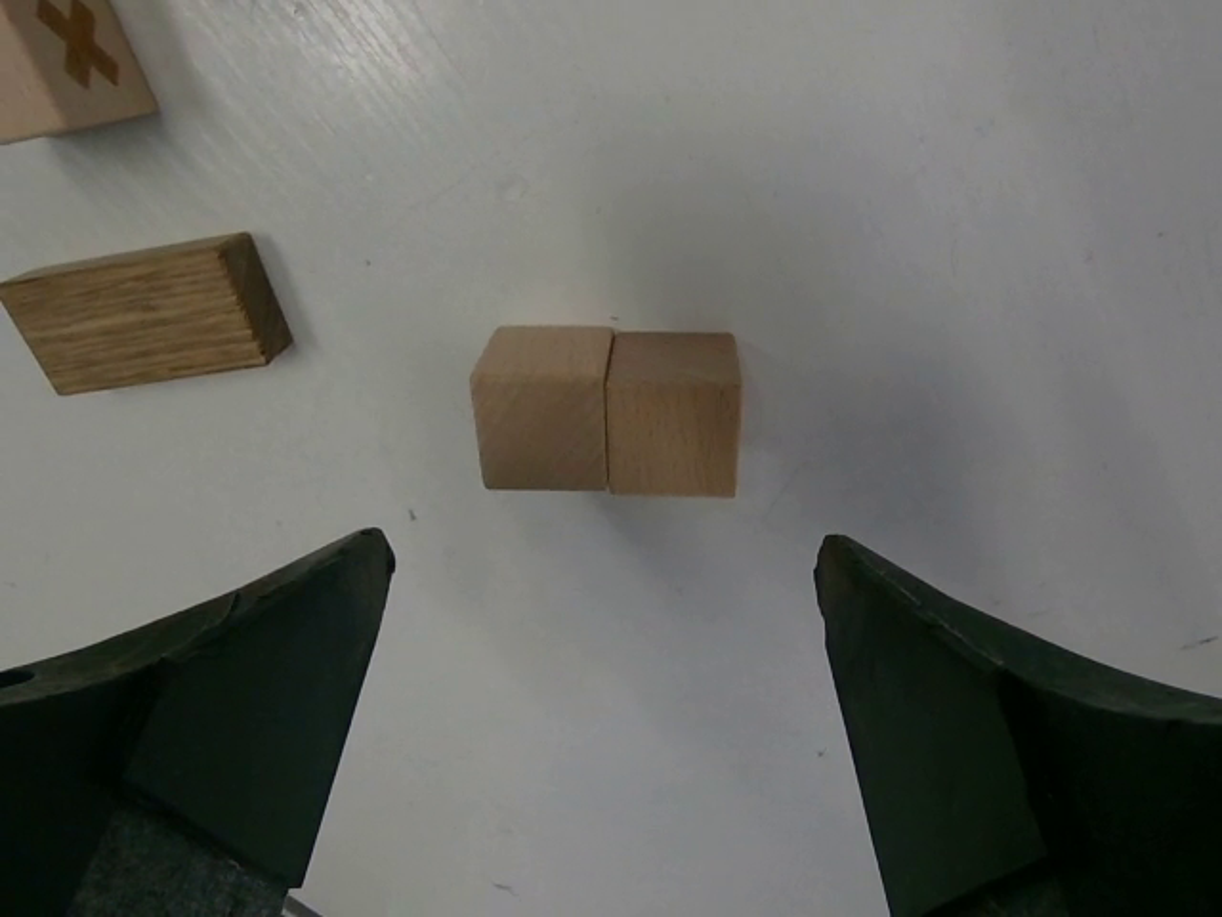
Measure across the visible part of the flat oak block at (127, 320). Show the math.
Actual span ≈ 6.1 cm
Endpoints: (24, 338), (276, 295)
Span in pixels = √((276 − 24)² + (338 − 295)²) = 256 px
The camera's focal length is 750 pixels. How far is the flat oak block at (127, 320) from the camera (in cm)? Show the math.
Depth = focal length × actual span ÷ span in pixels = 750 × 6.1 ÷ 256 = 17.9 cm
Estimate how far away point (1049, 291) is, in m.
0.175
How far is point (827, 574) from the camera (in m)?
0.140
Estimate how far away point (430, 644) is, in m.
0.247
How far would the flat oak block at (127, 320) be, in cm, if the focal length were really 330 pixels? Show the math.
Depth = focal length × actual span ÷ span in pixels = 330 × 6.1 ÷ 256 = 7.9 cm
